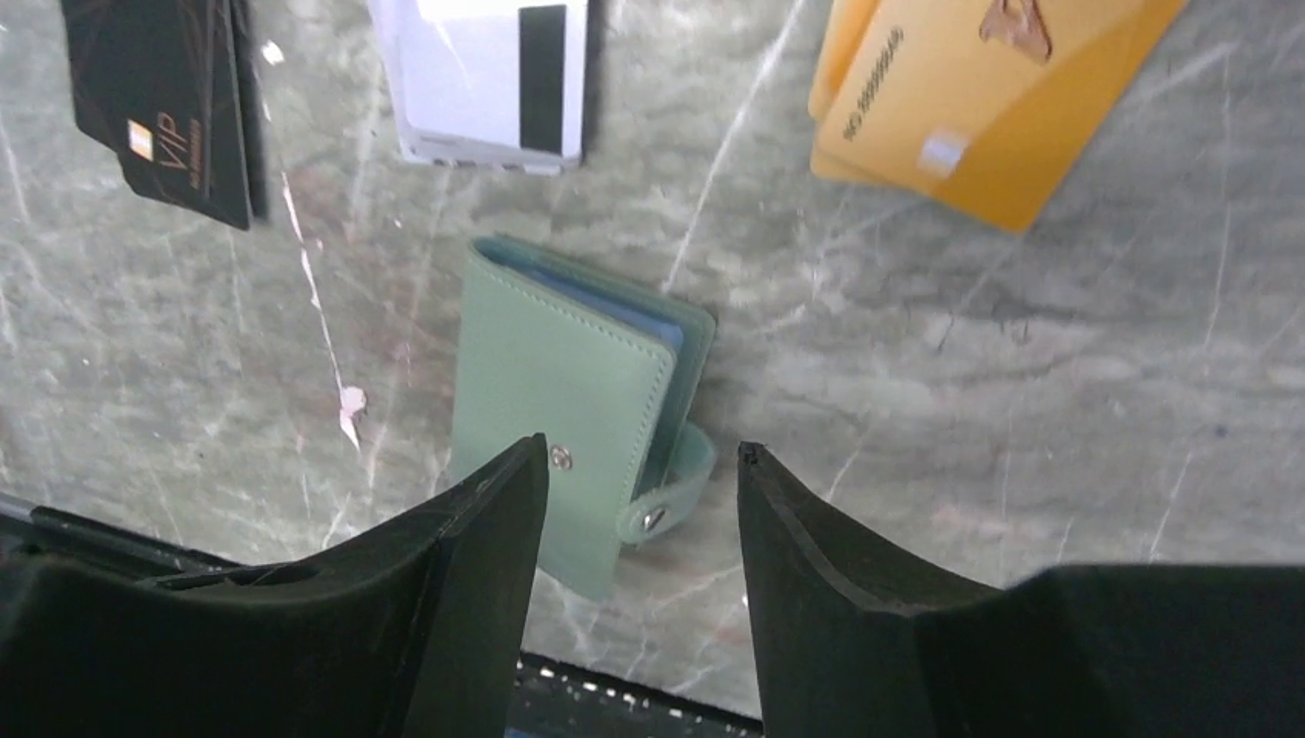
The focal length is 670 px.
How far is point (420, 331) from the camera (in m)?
0.24
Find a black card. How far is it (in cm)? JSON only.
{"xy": [151, 49], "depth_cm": 20.6}
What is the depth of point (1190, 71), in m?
0.14
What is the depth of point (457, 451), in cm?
23.6
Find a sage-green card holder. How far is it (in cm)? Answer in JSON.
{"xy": [582, 349], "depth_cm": 19.1}
